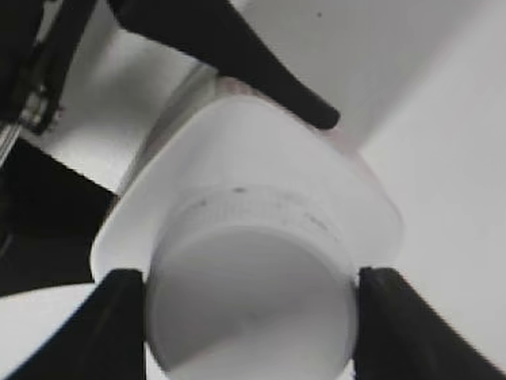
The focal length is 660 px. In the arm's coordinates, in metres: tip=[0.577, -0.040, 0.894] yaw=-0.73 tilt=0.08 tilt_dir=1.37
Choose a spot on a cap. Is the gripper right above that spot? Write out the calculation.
Cap: at (249, 333)
Spot straight below the gripper: (253, 318)
Error right in the image ~ 0.000 m
Error up in the image ~ 0.003 m
Image right, in the arm's axes = (cos(yaw), sin(yaw)) = (cos(-0.73), sin(-0.73)) = (0.745, -0.667)
Image up, in the arm's axes = (-sin(yaw), cos(yaw)) = (0.667, 0.745)
Move = error right * image right + error up * image up = 0.000 * (0.745, -0.667) + 0.003 * (0.667, 0.745) = (0.002, 0.002) m
Goal = tip + move = (0.577, -0.040) + (0.002, 0.002) = (0.579, -0.038) m
Length of the move = sqrt(0.002**2 + 0.002**2) = 0.003 m
Lined up (within 0.02 m)? 0.003 < 0.02, so yes
